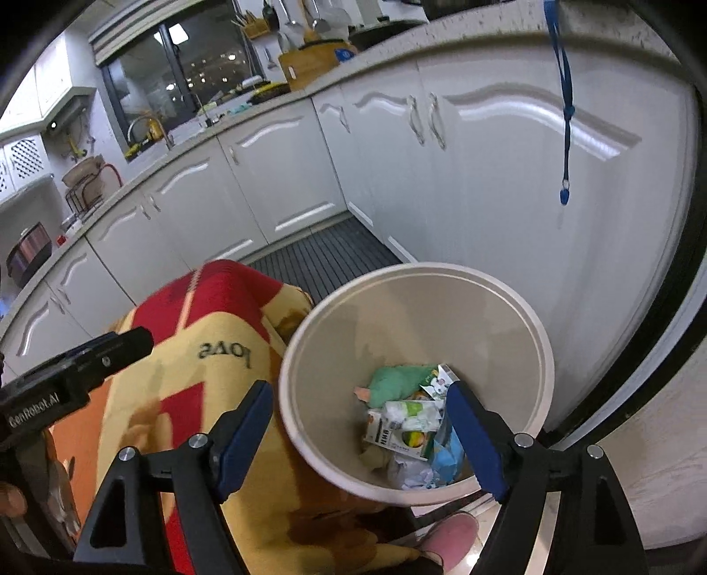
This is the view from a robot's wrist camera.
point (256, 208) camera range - 123.8 cm
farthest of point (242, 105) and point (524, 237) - Point (242, 105)
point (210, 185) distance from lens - 106.1 cm
